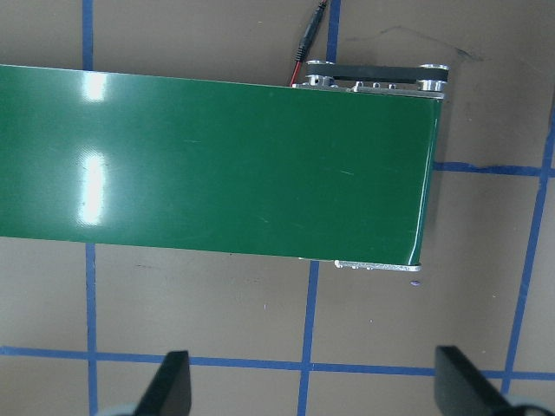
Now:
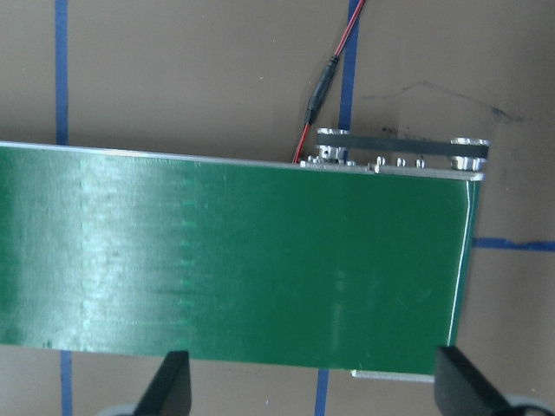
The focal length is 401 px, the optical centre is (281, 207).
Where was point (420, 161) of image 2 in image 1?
[392, 85]
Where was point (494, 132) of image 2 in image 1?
[458, 70]
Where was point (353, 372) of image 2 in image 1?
[336, 262]
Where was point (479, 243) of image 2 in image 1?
[446, 166]
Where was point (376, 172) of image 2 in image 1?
[355, 91]
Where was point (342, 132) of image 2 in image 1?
[327, 62]
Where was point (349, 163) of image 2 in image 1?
[332, 86]
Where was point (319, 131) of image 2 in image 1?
[309, 62]
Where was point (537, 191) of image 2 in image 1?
[495, 121]
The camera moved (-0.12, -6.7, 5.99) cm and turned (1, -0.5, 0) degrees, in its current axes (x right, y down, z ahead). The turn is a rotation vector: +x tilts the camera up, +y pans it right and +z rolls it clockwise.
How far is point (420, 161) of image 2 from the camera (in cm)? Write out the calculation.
In image 1: (392, 85)
Lens distortion: small
With the camera's turn undone = (392, 85) rotated by (-1, 0.5, 0) degrees = (395, 92)
Shift in y = 92 - 161 = -69 px
Pixels from centre = 92 - 207 = -115 px
Depth = (focal length * move down - pixels from centre * move ahead) / shift = (401 * (-6.7) - (-115) * 5.99) / (-69) = (-2686.7 - (-688.85)) / (-69) = -1997.85 / (-69) = 29.0 cm
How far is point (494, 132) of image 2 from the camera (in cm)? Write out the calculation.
In image 1: (458, 70)
Lens distortion: small
With the camera's turn undone = (458, 70) rotated by (-1, 0.5, 0) degrees = (461, 77)
Shift in y = 77 - 132 = -55 px
Pixels from centre = 77 - 207 = -130 px
Depth = (focal length * move down - pixels from centre * move ahead) / shift = (401 * (-6.7) - (-130) * 5.99) / (-55) = (-2686.7 - (-778.7)) / (-55) = -1908 / (-55) = 34.7 cm
